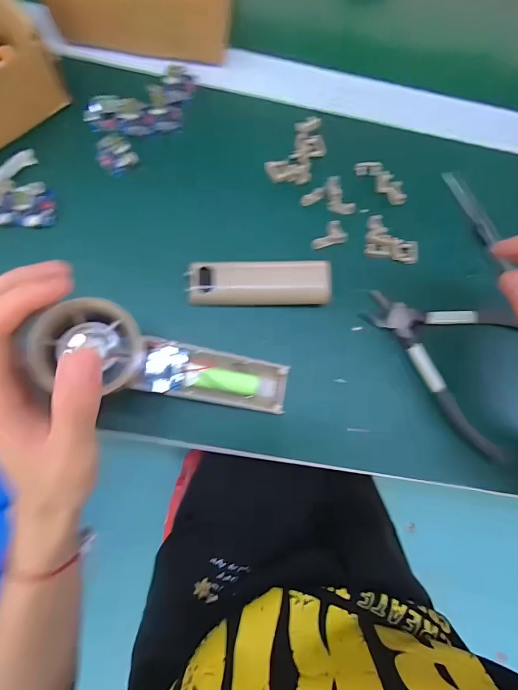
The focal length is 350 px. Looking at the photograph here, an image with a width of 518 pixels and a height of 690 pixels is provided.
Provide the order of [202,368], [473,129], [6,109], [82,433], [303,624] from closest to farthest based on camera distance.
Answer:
[82,433]
[202,368]
[6,109]
[303,624]
[473,129]

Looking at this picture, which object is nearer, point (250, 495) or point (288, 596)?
point (288, 596)

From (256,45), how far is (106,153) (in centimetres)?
80.3

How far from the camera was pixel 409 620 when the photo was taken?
325 mm

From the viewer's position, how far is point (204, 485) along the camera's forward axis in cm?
38.1

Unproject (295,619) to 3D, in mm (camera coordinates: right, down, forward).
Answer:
(31, 236, 300)

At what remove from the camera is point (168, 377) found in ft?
0.769

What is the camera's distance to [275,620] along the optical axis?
0.957 feet

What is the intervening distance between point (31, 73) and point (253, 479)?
40.5 centimetres

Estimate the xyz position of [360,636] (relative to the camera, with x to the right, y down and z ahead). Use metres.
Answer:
(0.085, 0.245, 0.293)

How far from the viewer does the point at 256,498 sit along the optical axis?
37.9cm

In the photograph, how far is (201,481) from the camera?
1.255 ft

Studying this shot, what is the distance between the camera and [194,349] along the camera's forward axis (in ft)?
0.796

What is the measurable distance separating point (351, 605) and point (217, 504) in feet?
0.509

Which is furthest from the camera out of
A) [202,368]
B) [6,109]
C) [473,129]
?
[473,129]

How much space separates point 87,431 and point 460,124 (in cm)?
41.3

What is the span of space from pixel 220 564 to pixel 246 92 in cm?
43.1

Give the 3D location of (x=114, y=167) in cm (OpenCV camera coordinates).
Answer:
(-11.5, -14.1, 27.8)

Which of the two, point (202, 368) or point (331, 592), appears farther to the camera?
point (331, 592)

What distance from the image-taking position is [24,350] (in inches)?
6.74

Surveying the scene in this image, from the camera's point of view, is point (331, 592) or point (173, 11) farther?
point (331, 592)

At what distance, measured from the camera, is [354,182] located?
0.304 metres

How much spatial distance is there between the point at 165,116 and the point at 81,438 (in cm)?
26.4
